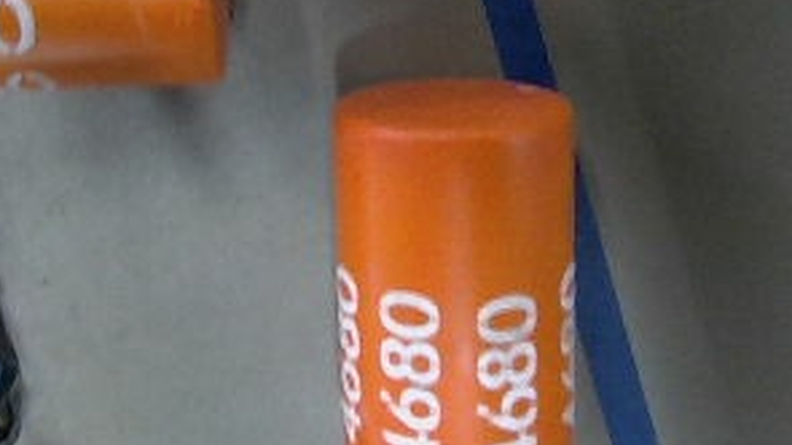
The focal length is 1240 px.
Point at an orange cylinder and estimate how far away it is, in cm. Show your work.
Pixel: (455, 170)
Endpoints: (339, 313), (573, 313)
Size in the image = 573 - 339 = 234 px
Real size ~ 4.4 cm
Distance = focal length * real size / size in the image = 1240 * 4.4 / 234 = 23.3 cm
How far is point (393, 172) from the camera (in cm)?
22.0
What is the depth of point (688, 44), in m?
0.256
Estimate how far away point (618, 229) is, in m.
0.265
